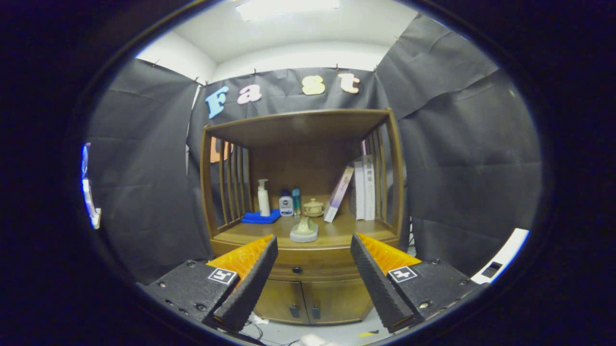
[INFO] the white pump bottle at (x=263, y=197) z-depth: 662 millimeters
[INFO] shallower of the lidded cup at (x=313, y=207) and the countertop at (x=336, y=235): The countertop
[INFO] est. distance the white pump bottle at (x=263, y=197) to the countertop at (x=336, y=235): 377 millimeters
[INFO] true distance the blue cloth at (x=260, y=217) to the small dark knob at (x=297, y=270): 303 millimeters
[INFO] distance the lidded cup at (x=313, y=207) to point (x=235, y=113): 1156 millimeters
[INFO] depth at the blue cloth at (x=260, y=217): 591 millimeters
